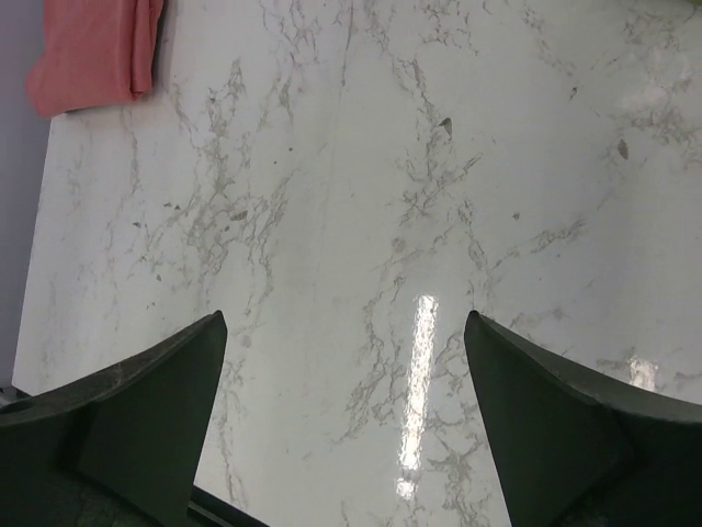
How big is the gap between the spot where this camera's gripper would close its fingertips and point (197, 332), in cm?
4.9

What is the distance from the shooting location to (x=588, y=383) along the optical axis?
0.283 feet

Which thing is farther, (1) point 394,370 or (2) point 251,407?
(2) point 251,407

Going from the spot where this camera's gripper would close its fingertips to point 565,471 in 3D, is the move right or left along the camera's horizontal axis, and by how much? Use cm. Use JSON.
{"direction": "right", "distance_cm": 4.4}

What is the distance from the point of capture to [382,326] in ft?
1.21

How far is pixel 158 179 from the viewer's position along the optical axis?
54.9 centimetres

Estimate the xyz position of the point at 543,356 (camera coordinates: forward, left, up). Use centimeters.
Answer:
(10.4, -4.7, -2.2)

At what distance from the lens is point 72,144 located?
67.2 centimetres

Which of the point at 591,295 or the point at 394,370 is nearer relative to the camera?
the point at 591,295

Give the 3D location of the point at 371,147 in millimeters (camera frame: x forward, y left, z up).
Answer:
(390, -20, 106)

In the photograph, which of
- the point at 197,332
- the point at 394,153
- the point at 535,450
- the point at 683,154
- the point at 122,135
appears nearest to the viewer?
the point at 535,450

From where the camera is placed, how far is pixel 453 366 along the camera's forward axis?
13.15 inches

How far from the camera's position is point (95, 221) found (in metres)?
0.62

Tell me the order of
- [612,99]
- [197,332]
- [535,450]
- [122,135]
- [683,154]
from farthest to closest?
[122,135] > [612,99] > [683,154] > [197,332] > [535,450]

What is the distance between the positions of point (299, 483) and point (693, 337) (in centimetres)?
33.2

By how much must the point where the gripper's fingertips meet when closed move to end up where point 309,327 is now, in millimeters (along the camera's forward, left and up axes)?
(258, 35, -39)

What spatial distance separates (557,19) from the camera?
1.043ft

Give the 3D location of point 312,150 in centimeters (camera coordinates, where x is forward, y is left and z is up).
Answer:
(42.5, 3.7, 11.3)

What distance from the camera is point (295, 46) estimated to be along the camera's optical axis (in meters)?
0.45

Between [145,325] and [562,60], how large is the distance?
0.52m

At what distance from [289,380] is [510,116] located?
30.3cm

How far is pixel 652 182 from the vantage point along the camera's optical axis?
0.28 meters

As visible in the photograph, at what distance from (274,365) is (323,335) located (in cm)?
6.5

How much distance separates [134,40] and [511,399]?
61.7 cm

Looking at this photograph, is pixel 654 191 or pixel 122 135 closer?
pixel 654 191

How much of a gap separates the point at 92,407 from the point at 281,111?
16.58 inches

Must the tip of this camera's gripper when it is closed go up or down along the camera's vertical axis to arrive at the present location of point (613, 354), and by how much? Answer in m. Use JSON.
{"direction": "down", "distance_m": 0.038}
